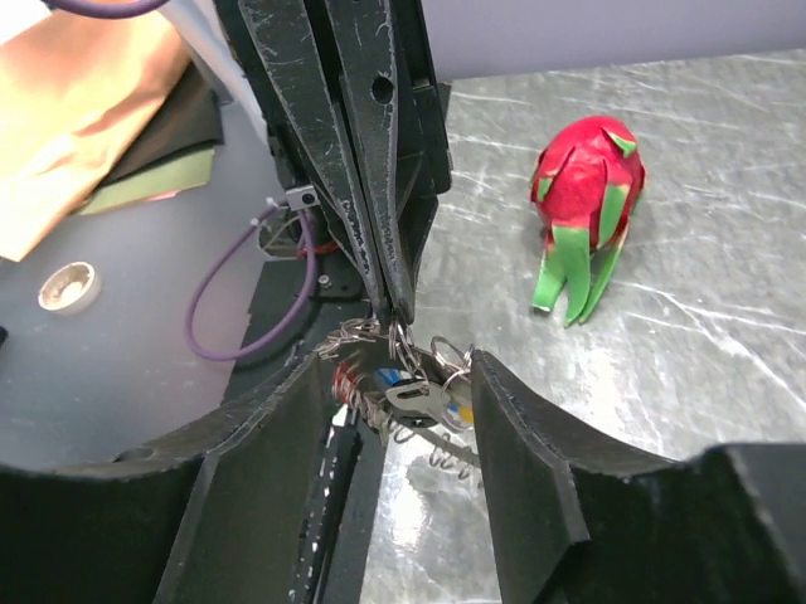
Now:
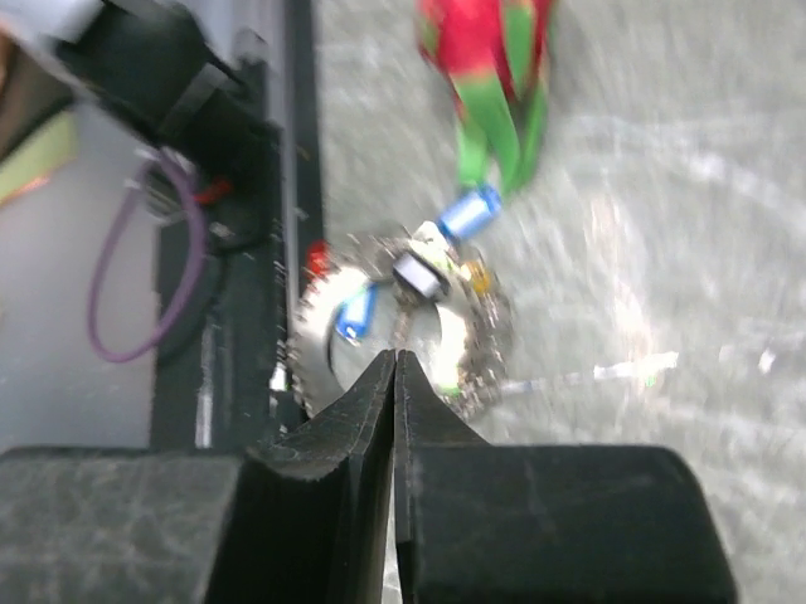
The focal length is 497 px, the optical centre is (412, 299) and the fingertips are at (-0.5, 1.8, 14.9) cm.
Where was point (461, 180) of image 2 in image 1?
[535, 300]
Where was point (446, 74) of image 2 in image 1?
[547, 218]
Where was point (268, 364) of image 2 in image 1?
[335, 402]
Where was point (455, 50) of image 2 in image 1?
[561, 204]
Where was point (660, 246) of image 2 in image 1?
[687, 398]
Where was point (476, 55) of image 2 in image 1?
[576, 212]
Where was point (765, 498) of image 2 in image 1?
out of view
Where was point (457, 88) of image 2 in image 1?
[554, 231]
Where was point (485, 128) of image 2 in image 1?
[565, 267]
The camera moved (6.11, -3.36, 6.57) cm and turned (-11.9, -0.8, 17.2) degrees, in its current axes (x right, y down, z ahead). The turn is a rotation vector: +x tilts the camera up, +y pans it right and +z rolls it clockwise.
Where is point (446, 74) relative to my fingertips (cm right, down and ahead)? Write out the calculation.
Match in image 1: (547, 218)
Lens distortion: small
Without the rotation = (547, 218) rotated by (11.9, 0.8, -17.2) degrees = (515, 67)
Disparity in x = 515 - 446 = 69 px
Pixels from centre = 515 - 412 = 103 px
Depth = (focal length × move right - pixels from centre × move ahead) / disparity = (497 × 6.11 - 103 × 6.57) / 69 = (3036.67 - 676.71) / 69 = 2359.96 / 69 = 34.2 cm
Right of the camera = (x - centre x) × depth / focal length = (446 - 412) × 34.2 / 497 = 2.3 cm
Down from the camera = (y - centre y) × depth / focal length = (74 - 299) × 34.2 / 497 = -15.5 cm
From the fingertips = (right, down, depth) - fingertips = (2.3, -15.5, 34.2) - (-0.5, 1.8, 14.9) = (2.8, -17.3, 19.3) cm
Between the fingers? no
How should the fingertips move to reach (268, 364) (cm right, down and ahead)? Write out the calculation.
Match in image 1: (335, 402)
Lens distortion: small
Without the rotation = (335, 402) rotated by (11.9, 0.8, -17.2) degrees = (362, 315)
Disparity in x = 362 - 268 = 94 px
Pixels from centre = 362 - 412 = -50 px
Depth = (focal length × move right - pixels from centre × move ahead) / disparity = (497 × 6.11 - (-50) × 6.57) / 94 = (3036.67 - (-328.5)) / 94 = 3365.17 / 94 = 35.8 cm
Right of the camera = (x - centre x) × depth / focal length = (268 - 412) × 35.8 / 497 = -10.4 cm
Down from the camera = (y - centre y) × depth / focal length = (364 - 299) × 35.8 / 497 = 4.7 cm
From the fingertips = (right, down, depth) - fingertips = (-10.4, 4.7, 35.8) - (-0.5, 1.8, 14.9) = (-9.9, 2.9, 20.9) cm
Between the fingers? no
